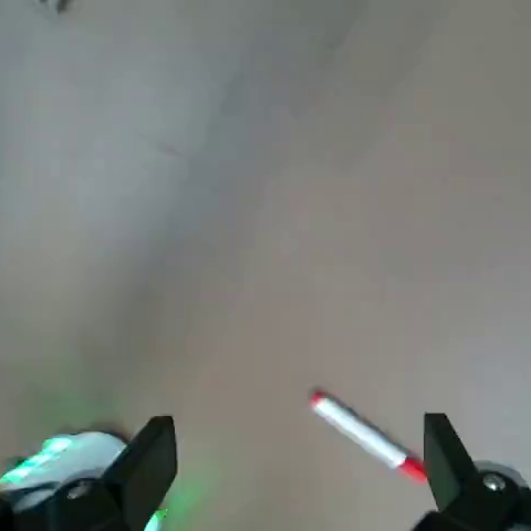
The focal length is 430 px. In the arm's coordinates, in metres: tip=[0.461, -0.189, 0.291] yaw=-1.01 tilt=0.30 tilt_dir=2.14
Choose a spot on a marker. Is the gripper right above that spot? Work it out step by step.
Marker: pixel (375, 443)
Spot straight below the gripper: (405, 289)
Gap right in the image ≈ -0.028 m
Gap up in the image ≈ -0.168 m
Image right, in the arm's axes = (cos(yaw), sin(yaw)) = (cos(-1.01), sin(-1.01)) = (0.532, -0.847)
Image up, in the arm's axes = (-sin(yaw), cos(yaw)) = (0.847, 0.532)
Move = gap right * image right + gap up * image up = -0.028 * (0.532, -0.847) + (-0.168) * (0.847, 0.532) = (-0.157, -0.066) m
Goal = tip + move = (0.461, -0.189) + (-0.157, -0.066) = (0.304, -0.255) m
Distance to move = sqrt((-0.157)^2 + (-0.066)^2) = 0.170 m
Lined up (within 0.02 m)? 0.170 >= 0.02, so no
